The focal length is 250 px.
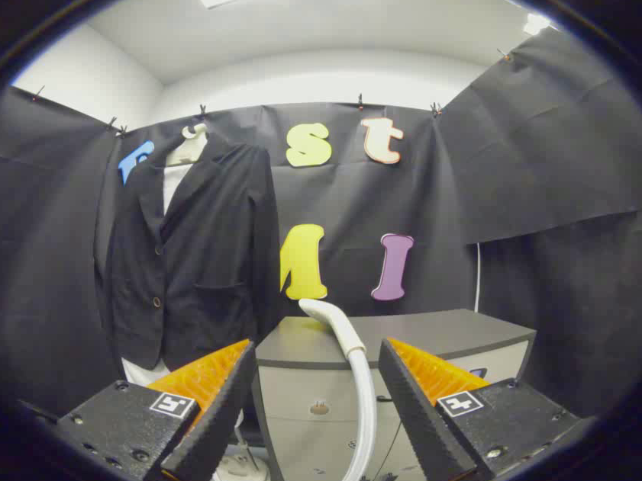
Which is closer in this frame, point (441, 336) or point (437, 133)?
point (441, 336)

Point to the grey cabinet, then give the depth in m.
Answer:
(436,334), 0.422 m

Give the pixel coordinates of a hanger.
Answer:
(190,145)

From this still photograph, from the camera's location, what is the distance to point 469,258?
88.7 cm

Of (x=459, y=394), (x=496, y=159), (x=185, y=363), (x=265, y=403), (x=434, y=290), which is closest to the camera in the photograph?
(x=459, y=394)

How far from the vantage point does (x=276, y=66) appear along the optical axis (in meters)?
1.09

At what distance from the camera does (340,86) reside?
103.3 centimetres

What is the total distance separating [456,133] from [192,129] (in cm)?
99.7

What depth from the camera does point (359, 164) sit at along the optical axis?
0.98 m

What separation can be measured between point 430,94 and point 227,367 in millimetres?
1475

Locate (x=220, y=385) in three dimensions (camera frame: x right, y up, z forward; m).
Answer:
(-0.045, -0.074, 0.084)

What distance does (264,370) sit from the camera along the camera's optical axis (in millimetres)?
333

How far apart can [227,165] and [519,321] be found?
3.489 feet

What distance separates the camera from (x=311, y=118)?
1012 millimetres

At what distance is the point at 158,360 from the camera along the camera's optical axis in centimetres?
37.4

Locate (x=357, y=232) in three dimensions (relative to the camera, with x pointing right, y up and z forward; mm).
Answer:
(146, 39, 977)

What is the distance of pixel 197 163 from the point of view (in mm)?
489

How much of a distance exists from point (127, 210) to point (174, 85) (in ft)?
4.80

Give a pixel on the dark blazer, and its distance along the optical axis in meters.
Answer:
(191,258), 0.450 meters

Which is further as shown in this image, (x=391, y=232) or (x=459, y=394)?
(x=391, y=232)
